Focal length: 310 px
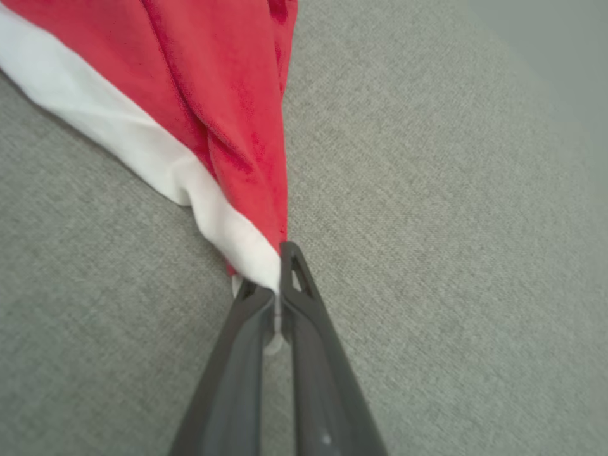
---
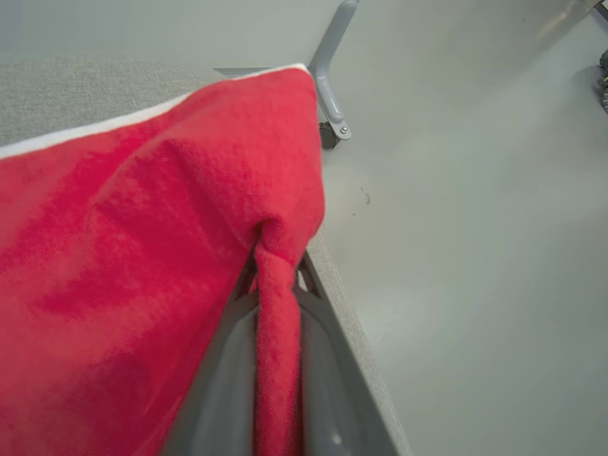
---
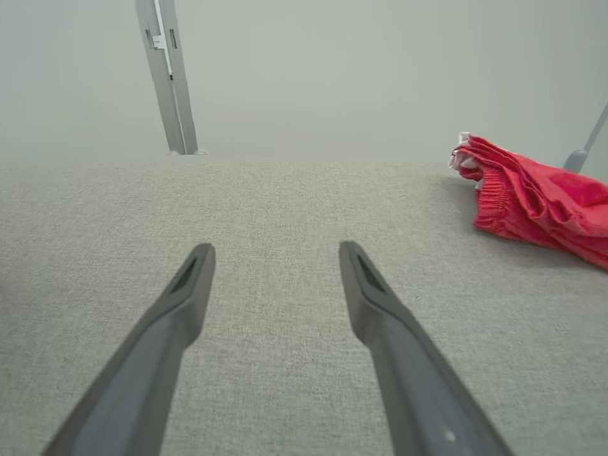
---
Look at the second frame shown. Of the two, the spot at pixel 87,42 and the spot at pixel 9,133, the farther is the spot at pixel 87,42.
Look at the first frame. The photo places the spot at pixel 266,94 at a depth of 4.4 in.
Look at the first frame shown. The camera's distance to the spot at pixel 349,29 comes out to 6.5 in.
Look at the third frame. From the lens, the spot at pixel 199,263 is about 3.7 in away.
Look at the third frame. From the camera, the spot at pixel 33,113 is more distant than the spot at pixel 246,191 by 13.7 in.
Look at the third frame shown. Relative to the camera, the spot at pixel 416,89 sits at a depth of 28.1 in.
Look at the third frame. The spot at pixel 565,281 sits 10.0 in from the camera.
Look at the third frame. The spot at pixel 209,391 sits 6.5 in from the camera.
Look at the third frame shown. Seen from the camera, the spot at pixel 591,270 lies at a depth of 10.5 in.
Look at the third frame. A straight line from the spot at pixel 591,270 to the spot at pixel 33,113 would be 40.4 in long.
